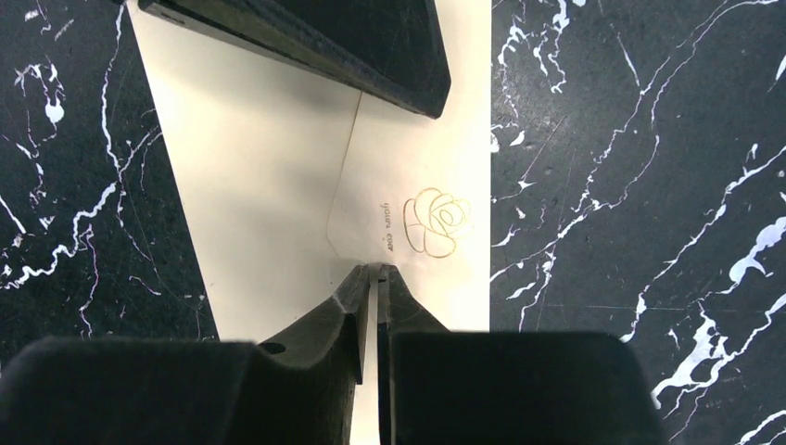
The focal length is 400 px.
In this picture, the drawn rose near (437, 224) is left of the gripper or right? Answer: Right, judging by the image.
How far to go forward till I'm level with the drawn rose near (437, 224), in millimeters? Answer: Roughly 12 mm ahead of the tips.
